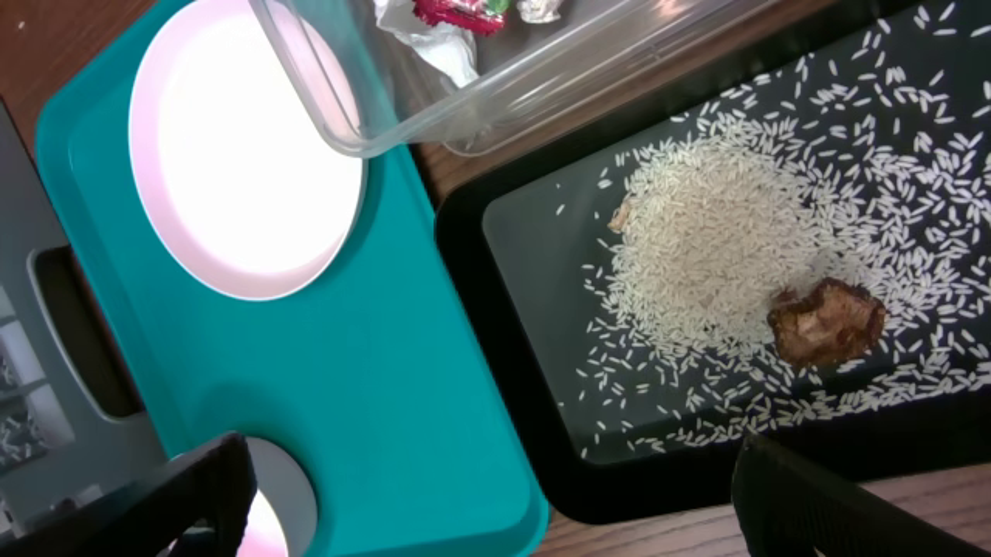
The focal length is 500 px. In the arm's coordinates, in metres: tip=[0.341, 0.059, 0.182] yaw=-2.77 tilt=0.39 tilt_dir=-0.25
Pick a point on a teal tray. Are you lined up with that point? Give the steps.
Teal tray: pixel (338, 370)
Where the gripper would land: (605, 274)
Offset right in the picture ≈ -0.176 m
Offset up in the picture ≈ -0.080 m
Picture right, in the arm's axes = (cos(yaw), sin(yaw)) = (cos(-2.77), sin(-2.77)) = (-0.932, -0.363)
Picture up, in the arm's axes = (-sin(yaw), cos(yaw)) = (0.363, -0.932)
Move = offset right · picture right + offset up · picture up = -0.176 · (-0.932, -0.363) + (-0.080) · (0.363, -0.932) = (0.135, 0.138) m
Goal = tip + move = (0.341, 0.059) + (0.135, 0.138) = (0.476, 0.197) m
Length of the move = √(0.135² + 0.138²) = 0.193 m
Lined up (within 0.02 m)? 0.193 ≥ 0.02, so no
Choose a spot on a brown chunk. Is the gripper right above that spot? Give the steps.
Brown chunk: pixel (827, 325)
Where the gripper would land: (605, 274)
Offset right in the picture ≈ 0.099 m
Offset up in the picture ≈ -0.012 m
Picture right, in the arm's axes = (cos(yaw), sin(yaw)) = (cos(-2.77), sin(-2.77)) = (-0.932, -0.363)
Picture up, in the arm's axes = (-sin(yaw), cos(yaw)) = (0.363, -0.932)
Move = offset right · picture right + offset up · picture up = 0.099 · (-0.932, -0.363) + (-0.012) · (0.363, -0.932) = (-0.097, -0.025) m
Goal = tip + move = (0.341, 0.059) + (-0.097, -0.025) = (0.244, 0.034) m
Length of the move = √((-0.097)² + (-0.025)²) = 0.100 m
Lined up (within 0.02 m)? 0.100 ≥ 0.02, so no
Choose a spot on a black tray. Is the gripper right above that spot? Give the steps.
Black tray: pixel (923, 435)
Where the gripper would land: (605, 274)
Offset right in the picture ≈ 0.149 m
Offset up in the picture ≈ -0.066 m
Picture right, in the arm's axes = (cos(yaw), sin(yaw)) = (cos(-2.77), sin(-2.77)) = (-0.932, -0.363)
Picture up, in the arm's axes = (-sin(yaw), cos(yaw)) = (0.363, -0.932)
Move = offset right · picture right + offset up · picture up = 0.149 · (-0.932, -0.363) + (-0.066) · (0.363, -0.932) = (-0.163, 0.007) m
Goal = tip + move = (0.341, 0.059) + (-0.163, 0.007) = (0.178, 0.066) m
Length of the move = √((-0.163)² + 0.007²) = 0.163 m
Lined up (within 0.02 m)? 0.163 ≥ 0.02, so no
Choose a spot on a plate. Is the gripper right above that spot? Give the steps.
Plate: pixel (250, 191)
Where the gripper would land: (605, 274)
Offset right in the picture ≈ -0.235 m
Offset up in the picture ≈ 0.041 m
Picture right, in the arm's axes = (cos(yaw), sin(yaw)) = (cos(-2.77), sin(-2.77)) = (-0.932, -0.363)
Picture up, in the arm's axes = (-sin(yaw), cos(yaw)) = (0.363, -0.932)
Move = offset right · picture right + offset up · picture up = -0.235 · (-0.932, -0.363) + 0.041 · (0.363, -0.932) = (0.234, 0.047) m
Goal = tip + move = (0.341, 0.059) + (0.234, 0.047) = (0.575, 0.106) m
Length of the move = √(0.234² + 0.047²) = 0.239 m
Lined up (within 0.02 m)? 0.239 ≥ 0.02, so no
